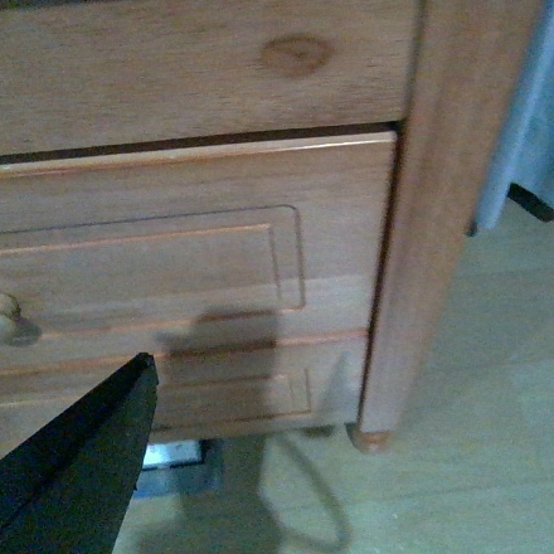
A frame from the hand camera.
For alignment with the wooden furniture leg @ <482, 11>, would you move the gripper left or right? Answer in a sentence. Answer: I'm going with right.
How far past the fingertips, in the pointing direction, is the wooden furniture leg @ <482, 11> (cm)? A rough figure will do. Tell me briefly. Answer: 10cm forward.
on the wrist cam picture how far up or down is the wooden furniture leg @ <482, 11> from where the fingers aim
(Unit: cm) A rough figure will do. Tell me briefly. Answer: 6cm up in the wrist view.
